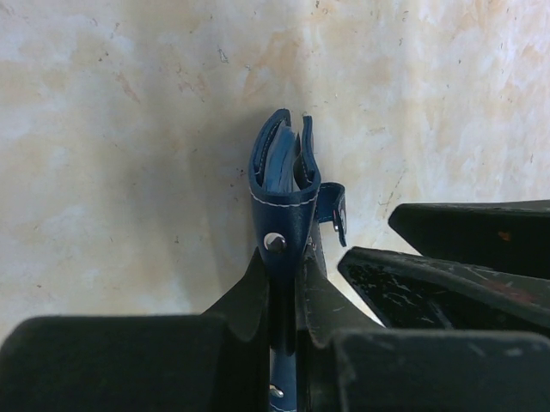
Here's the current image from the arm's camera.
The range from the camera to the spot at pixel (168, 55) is 13.5 cm.
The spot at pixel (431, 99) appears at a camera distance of 22.7 cm.
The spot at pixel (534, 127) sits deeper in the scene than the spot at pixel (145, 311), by 16.6 cm.
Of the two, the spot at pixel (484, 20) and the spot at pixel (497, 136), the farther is the spot at pixel (497, 136).
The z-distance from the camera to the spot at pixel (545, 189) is 36.4 cm.
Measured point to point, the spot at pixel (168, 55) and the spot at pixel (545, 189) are 38.9 cm apart.
